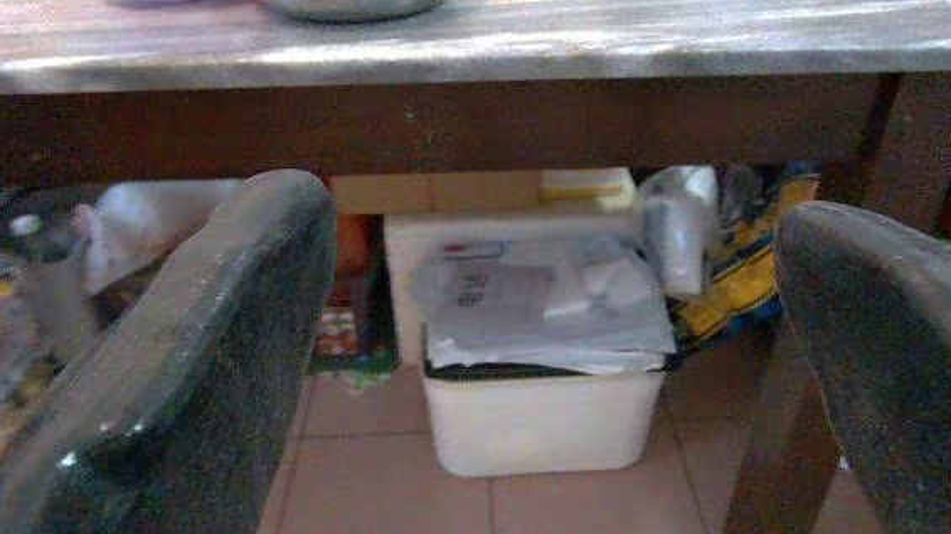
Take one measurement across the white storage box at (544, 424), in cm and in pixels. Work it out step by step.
Actual size ≈ 28.7 cm
Opposite edges: (431, 424), (650, 424)
Apparent size = 650 − 431 = 219 px
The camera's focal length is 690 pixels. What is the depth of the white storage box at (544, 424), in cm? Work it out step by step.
Depth = focal length × actual size ÷ apparent size = 690 × 28.7 ÷ 219 = 90.4 cm
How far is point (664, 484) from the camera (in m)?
0.94
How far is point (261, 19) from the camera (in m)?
0.45
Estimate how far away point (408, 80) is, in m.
0.40
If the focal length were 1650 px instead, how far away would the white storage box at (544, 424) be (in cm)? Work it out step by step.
Depth = focal length × actual size ÷ apparent size = 1650 × 28.7 ÷ 219 = 216.2 cm
